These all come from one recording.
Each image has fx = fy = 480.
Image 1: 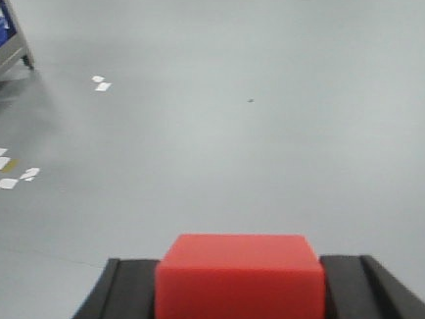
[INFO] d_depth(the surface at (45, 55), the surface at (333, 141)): 0.88 m
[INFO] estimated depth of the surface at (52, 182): 1.75 m
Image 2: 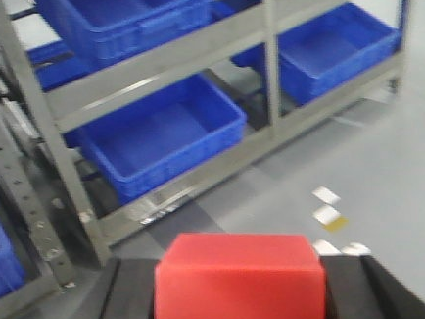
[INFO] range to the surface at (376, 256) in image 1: 1.26 m
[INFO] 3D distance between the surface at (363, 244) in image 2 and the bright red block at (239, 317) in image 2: 1.33 m
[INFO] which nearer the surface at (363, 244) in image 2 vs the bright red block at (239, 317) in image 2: the bright red block at (239, 317) in image 2
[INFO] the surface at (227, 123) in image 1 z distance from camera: 1.82 m
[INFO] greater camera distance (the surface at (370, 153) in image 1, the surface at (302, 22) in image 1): the surface at (302, 22) in image 1
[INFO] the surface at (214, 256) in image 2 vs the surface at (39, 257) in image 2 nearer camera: the surface at (214, 256) in image 2
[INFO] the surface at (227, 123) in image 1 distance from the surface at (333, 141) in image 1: 0.41 m
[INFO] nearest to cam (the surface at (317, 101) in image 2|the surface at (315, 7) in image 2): the surface at (315, 7) in image 2
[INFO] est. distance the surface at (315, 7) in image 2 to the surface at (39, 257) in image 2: 1.00 m
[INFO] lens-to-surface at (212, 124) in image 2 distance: 1.51 m
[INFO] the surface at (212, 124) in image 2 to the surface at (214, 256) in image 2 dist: 1.42 m
